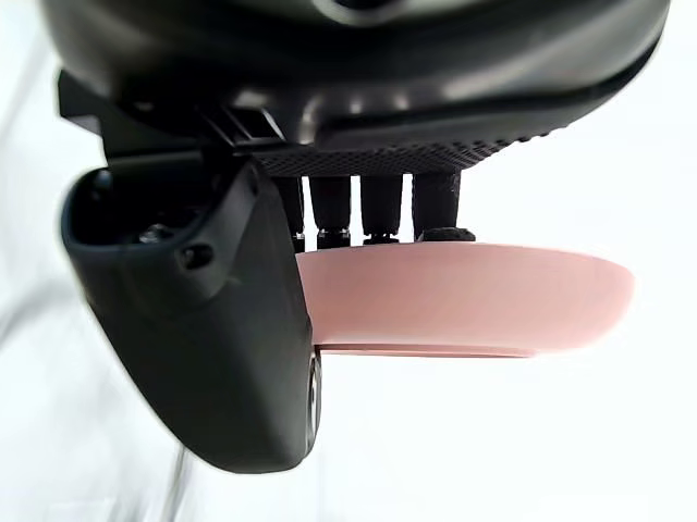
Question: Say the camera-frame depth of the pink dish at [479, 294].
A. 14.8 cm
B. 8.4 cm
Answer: B. 8.4 cm

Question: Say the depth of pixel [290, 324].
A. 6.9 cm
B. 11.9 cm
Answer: A. 6.9 cm

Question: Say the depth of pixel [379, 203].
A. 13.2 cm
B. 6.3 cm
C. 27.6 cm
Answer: A. 13.2 cm

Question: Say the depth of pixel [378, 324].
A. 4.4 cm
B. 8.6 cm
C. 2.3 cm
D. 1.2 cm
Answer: B. 8.6 cm

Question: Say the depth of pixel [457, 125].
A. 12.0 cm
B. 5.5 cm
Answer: B. 5.5 cm

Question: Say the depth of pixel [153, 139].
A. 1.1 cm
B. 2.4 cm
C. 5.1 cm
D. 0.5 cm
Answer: C. 5.1 cm

